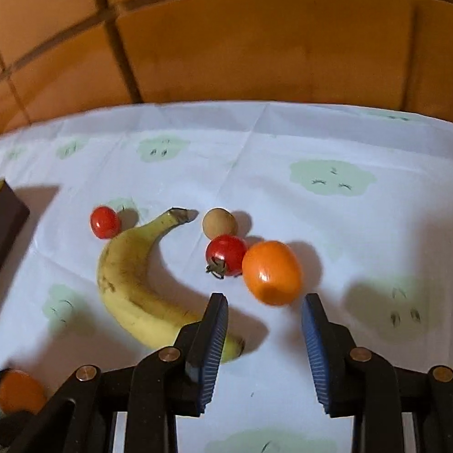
Q1. To drag the red tomato seen at (225, 250) across to the yellow banana, does it go up or down in the image?
A1. down

Q2. The yellow banana is fixed in place; which horizontal direction should the red tomato seen at (225, 250) be shifted to reach it?
A2. left

Q3. I need the yellow banana at the small orange fruit seen at (271, 267). Do I move it left or right in the picture?
A3. right

Q4. Is the small orange fruit seen at (271, 267) too wide to go between the gripper's fingers at their full opening of 1 centimetre?
A4. Yes

